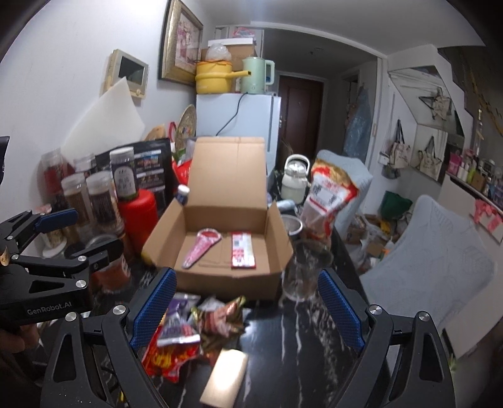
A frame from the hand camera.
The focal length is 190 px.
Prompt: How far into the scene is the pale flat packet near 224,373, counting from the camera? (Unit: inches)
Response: 8.1in

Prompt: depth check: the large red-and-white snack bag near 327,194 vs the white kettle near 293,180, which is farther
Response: the white kettle

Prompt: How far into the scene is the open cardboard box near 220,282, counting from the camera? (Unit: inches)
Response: 13.0in

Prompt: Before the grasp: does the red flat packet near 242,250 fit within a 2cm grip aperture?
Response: no

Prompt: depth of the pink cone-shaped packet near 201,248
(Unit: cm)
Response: 48.8cm

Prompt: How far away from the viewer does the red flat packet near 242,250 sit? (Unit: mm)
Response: 488mm

